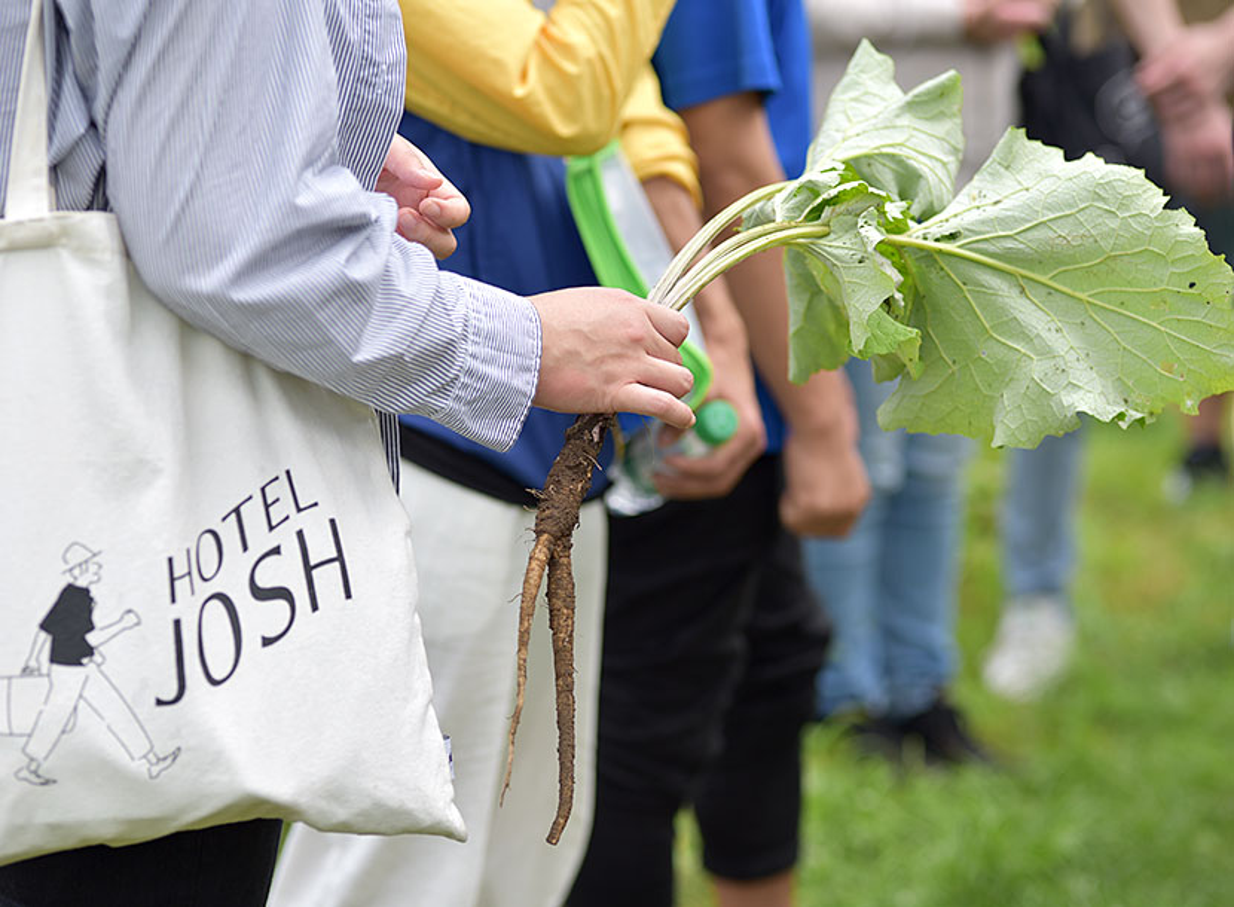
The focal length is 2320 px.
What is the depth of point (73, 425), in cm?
141.9
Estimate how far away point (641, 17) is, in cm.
174.4
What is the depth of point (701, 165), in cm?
202.9
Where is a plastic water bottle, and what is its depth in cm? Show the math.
Location: (651, 457)
Edge pixels: (605, 503), (732, 405)
Size in the image = sqrt((732 - 605)^2 + (503 - 405)^2) = 160 px
Actual size: about 14.4 cm
Depth = focal length * actual size / size in the image = 2320 * 14.4 / 160 = 208.8 cm
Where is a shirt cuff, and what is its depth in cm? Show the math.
Location: (494, 366)
Edge pixels: (488, 446), (500, 290)
Size in the image = sqrt((500 - 488)^2 + (446 - 290)^2) = 156 px
Actual size: about 10.4 cm
Depth = focal length * actual size / size in the image = 2320 * 10.4 / 156 = 154.7 cm
